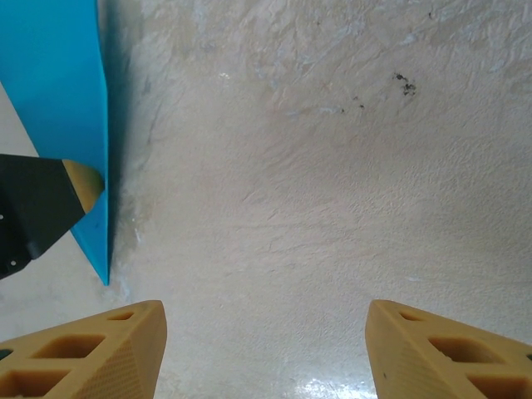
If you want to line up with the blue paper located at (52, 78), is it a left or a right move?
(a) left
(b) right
a

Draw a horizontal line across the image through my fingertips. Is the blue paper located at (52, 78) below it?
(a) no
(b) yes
a

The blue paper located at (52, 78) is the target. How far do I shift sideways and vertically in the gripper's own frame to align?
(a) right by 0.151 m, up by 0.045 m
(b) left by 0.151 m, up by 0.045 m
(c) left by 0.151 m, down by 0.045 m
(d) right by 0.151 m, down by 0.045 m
b

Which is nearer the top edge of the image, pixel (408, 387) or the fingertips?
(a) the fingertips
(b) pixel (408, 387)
a

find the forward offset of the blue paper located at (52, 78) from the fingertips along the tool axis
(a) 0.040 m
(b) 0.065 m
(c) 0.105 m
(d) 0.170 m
d

